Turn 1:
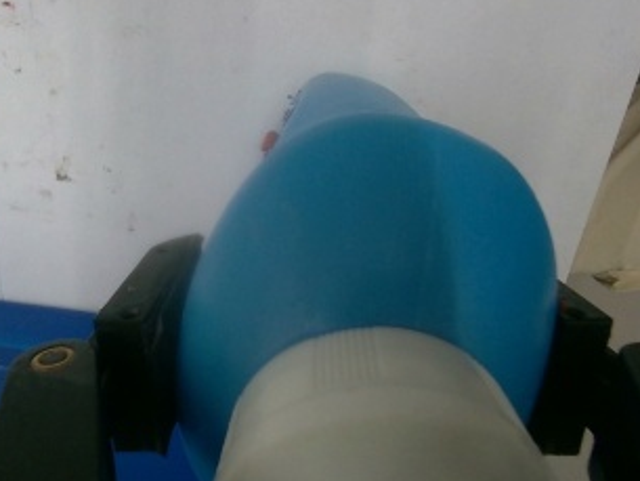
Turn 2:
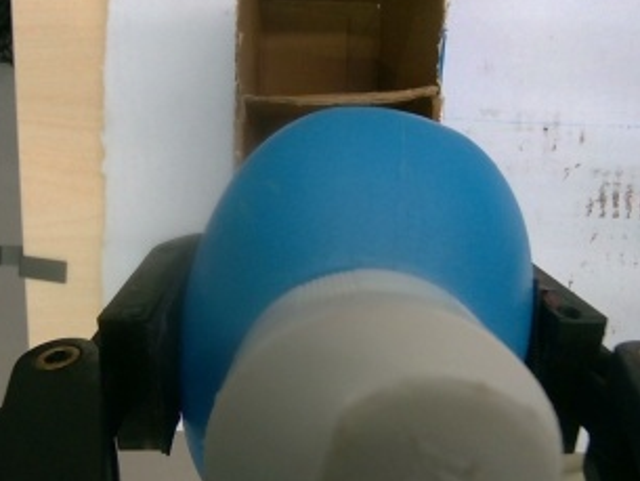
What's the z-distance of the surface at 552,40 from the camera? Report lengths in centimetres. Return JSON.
{"estimate_cm": 38.7}
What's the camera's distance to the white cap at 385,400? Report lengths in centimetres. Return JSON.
{"estimate_cm": 4.8}
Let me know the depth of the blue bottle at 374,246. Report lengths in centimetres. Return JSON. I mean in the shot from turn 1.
{"estimate_cm": 6.6}
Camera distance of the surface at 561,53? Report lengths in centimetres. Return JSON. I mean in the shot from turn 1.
{"estimate_cm": 21.2}
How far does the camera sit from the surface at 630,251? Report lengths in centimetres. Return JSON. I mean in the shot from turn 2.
{"estimate_cm": 41.8}
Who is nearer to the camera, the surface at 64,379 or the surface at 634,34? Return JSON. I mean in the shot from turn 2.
{"estimate": "surface at 64,379"}
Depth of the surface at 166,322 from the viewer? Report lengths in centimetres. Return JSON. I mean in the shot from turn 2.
{"estimate_cm": 7.6}
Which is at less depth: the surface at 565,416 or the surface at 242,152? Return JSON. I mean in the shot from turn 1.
{"estimate": "surface at 565,416"}
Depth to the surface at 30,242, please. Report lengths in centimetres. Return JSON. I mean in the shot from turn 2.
{"estimate_cm": 41.2}
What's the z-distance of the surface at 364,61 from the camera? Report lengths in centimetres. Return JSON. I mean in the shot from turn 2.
{"estimate_cm": 37.4}
